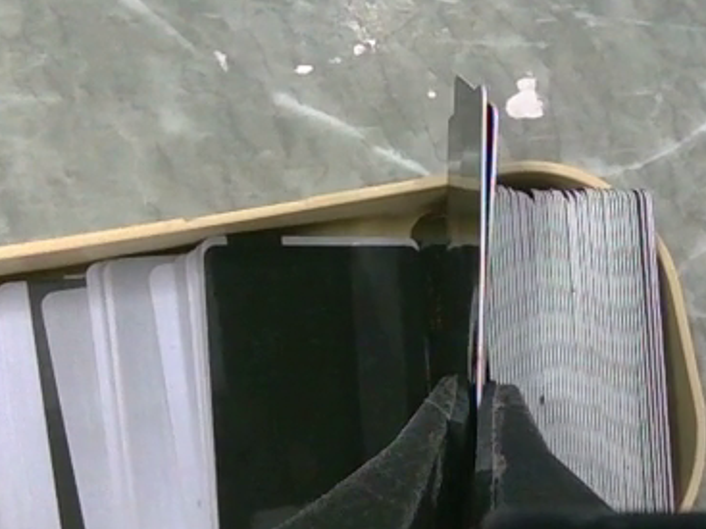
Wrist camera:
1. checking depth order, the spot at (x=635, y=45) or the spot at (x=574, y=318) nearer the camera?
the spot at (x=574, y=318)
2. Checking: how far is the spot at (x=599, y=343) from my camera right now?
178 millimetres
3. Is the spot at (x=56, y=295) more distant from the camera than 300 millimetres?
no
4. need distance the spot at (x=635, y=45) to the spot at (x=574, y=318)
108 millimetres
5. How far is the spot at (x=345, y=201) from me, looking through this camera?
185 millimetres
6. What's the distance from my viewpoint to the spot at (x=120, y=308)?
195 millimetres
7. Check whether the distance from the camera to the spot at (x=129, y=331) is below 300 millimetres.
yes
